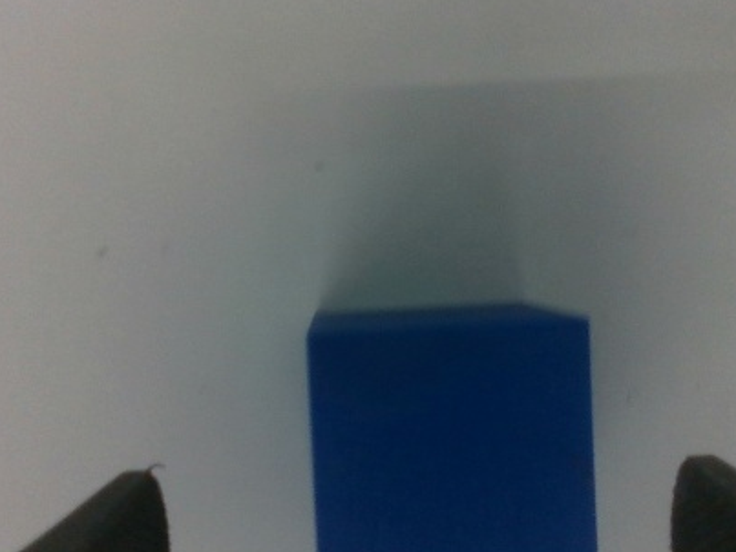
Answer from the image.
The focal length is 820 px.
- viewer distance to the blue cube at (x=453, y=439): 147 mm.
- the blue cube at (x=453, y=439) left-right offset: Right 6 mm.
